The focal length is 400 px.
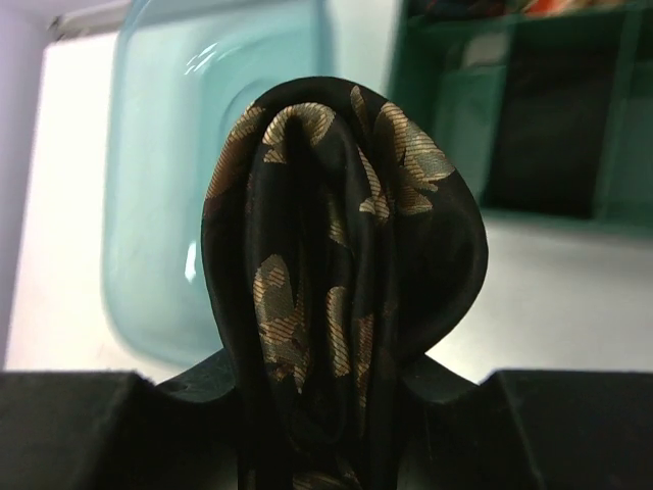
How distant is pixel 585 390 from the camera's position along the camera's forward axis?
31 mm

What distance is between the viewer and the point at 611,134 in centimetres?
24.5

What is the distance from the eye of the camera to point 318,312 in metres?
0.086

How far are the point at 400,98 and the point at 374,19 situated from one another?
12.4 cm

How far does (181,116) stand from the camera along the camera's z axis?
1.506ft

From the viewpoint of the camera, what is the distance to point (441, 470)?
27 millimetres

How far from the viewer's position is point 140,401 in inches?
1.21

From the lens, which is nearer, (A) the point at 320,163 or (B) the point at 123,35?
(A) the point at 320,163

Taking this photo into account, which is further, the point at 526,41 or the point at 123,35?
the point at 123,35

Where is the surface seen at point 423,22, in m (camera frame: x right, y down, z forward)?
(0.066, -0.147, 0.265)

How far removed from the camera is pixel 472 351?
0.293m

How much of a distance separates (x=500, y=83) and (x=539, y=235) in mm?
110

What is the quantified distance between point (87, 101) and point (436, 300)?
640mm

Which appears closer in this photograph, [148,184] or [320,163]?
[320,163]

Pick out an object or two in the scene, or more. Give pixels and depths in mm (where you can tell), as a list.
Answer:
- green tray (550, 112): 263 mm
- rolled black tie (337, 286)

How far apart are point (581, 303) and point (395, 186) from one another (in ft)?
0.764

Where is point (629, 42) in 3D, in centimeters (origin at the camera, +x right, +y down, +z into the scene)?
(18.3, -12.1, 23.8)

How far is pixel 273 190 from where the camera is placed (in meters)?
0.082
